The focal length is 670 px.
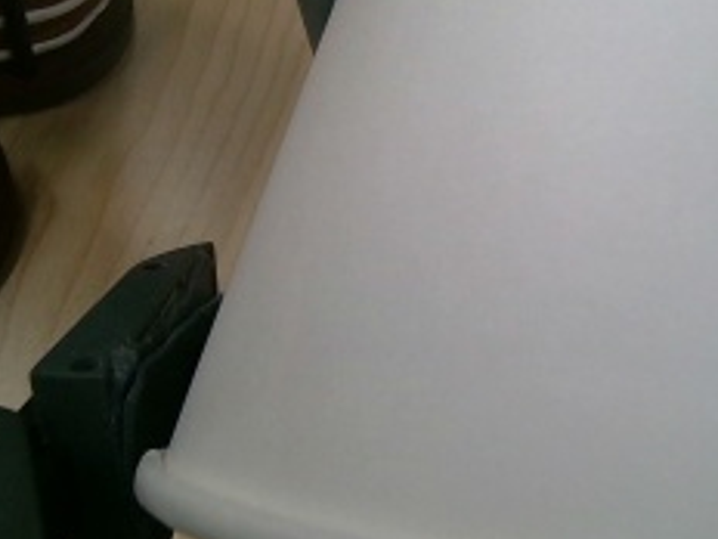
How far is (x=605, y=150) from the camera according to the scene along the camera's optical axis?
0.062 metres

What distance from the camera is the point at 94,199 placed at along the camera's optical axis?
8.88 inches

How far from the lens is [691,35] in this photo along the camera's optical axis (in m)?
0.065

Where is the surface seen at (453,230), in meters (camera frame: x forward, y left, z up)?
(0.063, -0.009, 0.004)

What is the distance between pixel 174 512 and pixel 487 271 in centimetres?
3.8

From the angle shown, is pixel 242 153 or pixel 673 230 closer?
pixel 673 230

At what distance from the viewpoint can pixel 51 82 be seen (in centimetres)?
23.5

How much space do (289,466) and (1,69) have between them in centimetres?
21.7

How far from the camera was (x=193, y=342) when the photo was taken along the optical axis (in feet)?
0.267

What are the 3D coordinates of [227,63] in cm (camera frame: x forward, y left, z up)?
(27.2, 5.2, 8.3)

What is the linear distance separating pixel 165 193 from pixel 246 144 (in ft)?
0.123

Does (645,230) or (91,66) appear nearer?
(645,230)

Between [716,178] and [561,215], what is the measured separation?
1.5cm

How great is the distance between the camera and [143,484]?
0.068m

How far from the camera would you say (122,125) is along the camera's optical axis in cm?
24.4

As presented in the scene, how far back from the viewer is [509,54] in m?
0.067

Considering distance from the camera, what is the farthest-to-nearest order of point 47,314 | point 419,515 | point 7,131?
point 7,131
point 47,314
point 419,515

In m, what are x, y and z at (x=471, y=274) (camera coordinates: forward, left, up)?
(0.061, -0.010, 0.000)

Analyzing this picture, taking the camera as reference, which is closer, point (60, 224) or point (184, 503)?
point (184, 503)

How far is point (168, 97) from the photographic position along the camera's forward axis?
25.6cm

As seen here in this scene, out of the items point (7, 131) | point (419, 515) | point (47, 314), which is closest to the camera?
point (419, 515)
